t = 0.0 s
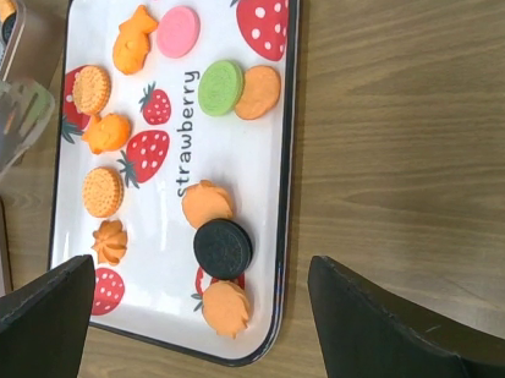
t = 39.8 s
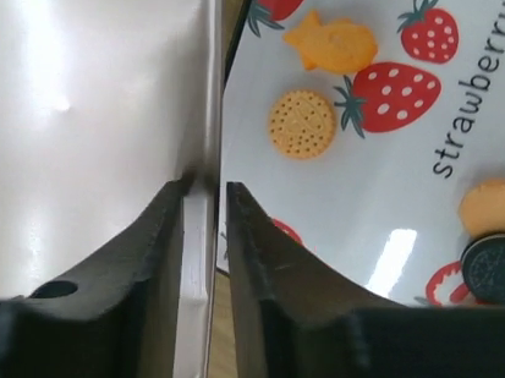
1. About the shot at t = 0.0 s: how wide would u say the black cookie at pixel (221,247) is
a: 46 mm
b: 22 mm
a: 46 mm
